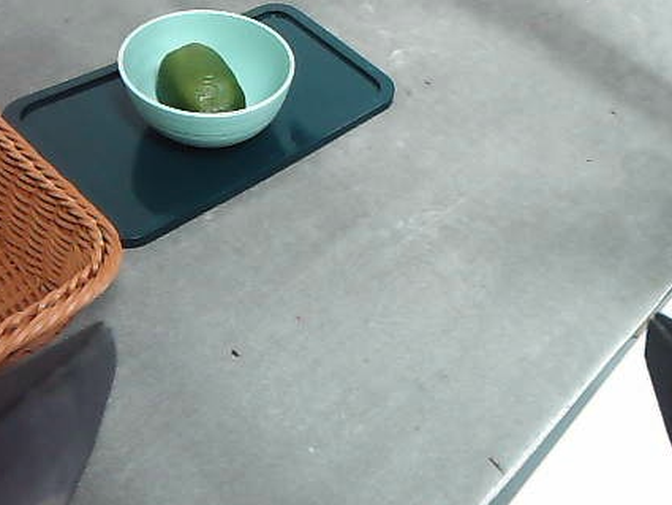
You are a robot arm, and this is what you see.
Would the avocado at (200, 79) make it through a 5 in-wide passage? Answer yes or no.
Yes.

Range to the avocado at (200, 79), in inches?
The depth is 20.2 in.

